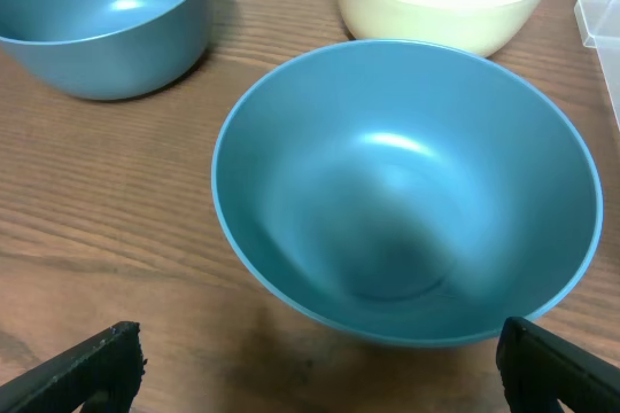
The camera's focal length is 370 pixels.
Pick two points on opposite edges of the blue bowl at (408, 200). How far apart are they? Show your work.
True size ≈ 16.1 cm
Edges: (221, 130), (593, 254)
Apparent size = √((593 − 221)² + (254 − 130)²) = 392 px
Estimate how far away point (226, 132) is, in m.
0.18
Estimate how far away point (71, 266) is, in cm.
21.1
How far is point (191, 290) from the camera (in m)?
0.20
